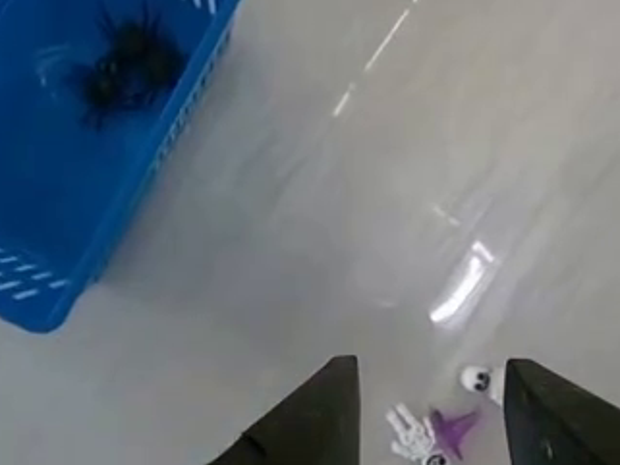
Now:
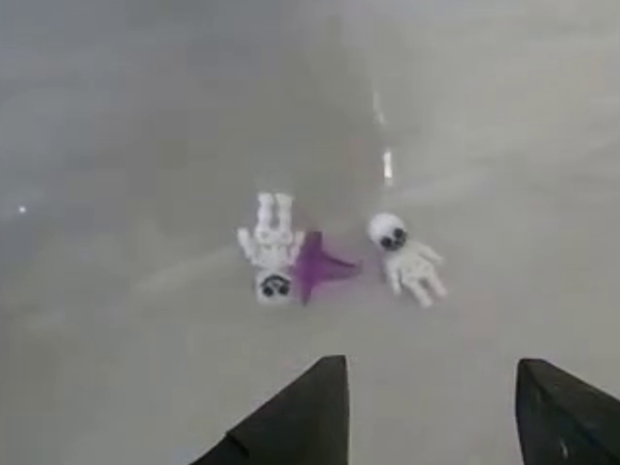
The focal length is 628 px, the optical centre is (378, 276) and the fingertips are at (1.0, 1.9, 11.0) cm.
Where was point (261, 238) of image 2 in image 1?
[406, 441]
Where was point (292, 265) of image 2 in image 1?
[435, 442]
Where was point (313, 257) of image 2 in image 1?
[444, 427]
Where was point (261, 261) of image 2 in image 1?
[416, 454]
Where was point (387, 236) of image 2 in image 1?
[476, 383]
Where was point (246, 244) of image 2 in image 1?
[399, 450]
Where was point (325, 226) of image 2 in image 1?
[437, 404]
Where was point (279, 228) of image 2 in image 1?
[412, 428]
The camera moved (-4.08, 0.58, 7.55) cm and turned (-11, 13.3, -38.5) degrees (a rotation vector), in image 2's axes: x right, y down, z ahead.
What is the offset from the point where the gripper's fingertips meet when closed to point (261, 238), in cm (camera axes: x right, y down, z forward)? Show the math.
In image 1: (406, 441)
Lens distortion: small
Corrected for the turn = (406, 441) rotated by (11, -13.3, 38.5) degrees = (200, 262)
Parallax in x = 200 - 261 = -61 px
Pixels from centre = 200 - 378 = -178 px
Depth = (focal length * move right - pixels from centre * move ahead) / parallax = (628 * (-4.08) - (-178) * 7.55) / (-61) = (-2562.24 - (-1343.9)) / (-61) = -1218.34 / (-61) = 20.0 cm
Right of the camera = (x - centre x) * depth / focal length = (261 - 378) * 20.0 / 628 = -3.7 cm
Down from the camera = (y - centre y) * depth / focal length = (238 - 276) * 20.0 / 628 = -1.2 cm
Offset = (right, down, depth) - fingertips = (-3.7, -1.2, 20.0) - (1.0, 1.9, 11.0) = (-4.7, -3.1, 9.0) cm
If I closed now, would that point be between the fingertips? no
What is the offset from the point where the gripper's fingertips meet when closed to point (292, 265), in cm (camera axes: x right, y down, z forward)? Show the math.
In image 1: (435, 442)
Lens distortion: small
Corrected for the turn = (435, 442) rotated by (11, -13.3, 38.5) degrees = (223, 280)
Parallax in x = 223 - 292 = -69 px
Pixels from centre = 223 - 378 = -155 px
Depth = (focal length * move right - pixels from centre * move ahead) / parallax = (628 * (-4.08) - (-155) * 7.55) / (-69) = (-2562.24 - (-1170.25)) / (-69) = -1391.99 / (-69) = 20.2 cm
Right of the camera = (x - centre x) * depth / focal length = (292 - 378) * 20.2 / 628 = -2.8 cm
Down from the camera = (y - centre y) * depth / focal length = (265 - 276) * 20.2 / 628 = -0.4 cm
Offset = (right, down, depth) - fingertips = (-2.8, -0.4, 20.2) - (1.0, 1.9, 11.0) = (-3.8, -2.3, 9.2) cm
If I closed now, would that point be between the fingertips? no
